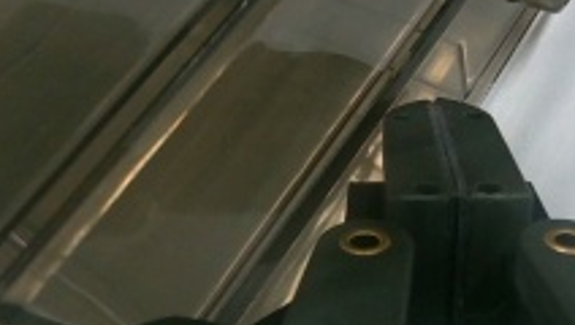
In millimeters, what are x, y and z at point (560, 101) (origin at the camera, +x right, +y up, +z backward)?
(59, 13, -119)

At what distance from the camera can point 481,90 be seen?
127 mm

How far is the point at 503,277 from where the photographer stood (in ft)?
0.234

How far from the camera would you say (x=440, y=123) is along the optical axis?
9.2 centimetres

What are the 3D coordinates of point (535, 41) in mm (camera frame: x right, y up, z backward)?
(57, 28, -128)

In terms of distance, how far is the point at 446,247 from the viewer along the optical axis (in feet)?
0.238

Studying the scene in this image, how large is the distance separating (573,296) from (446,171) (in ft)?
0.084

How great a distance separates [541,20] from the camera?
130 millimetres

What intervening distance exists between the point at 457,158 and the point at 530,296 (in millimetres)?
24

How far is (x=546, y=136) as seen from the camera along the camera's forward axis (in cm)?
11.6

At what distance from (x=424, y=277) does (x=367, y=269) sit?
1.2 centimetres

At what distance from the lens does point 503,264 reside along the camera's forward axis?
71mm

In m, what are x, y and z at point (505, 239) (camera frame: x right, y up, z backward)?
(0.027, -0.010, -0.071)

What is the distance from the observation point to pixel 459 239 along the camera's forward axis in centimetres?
7.2

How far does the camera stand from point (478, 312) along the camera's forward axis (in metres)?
0.073
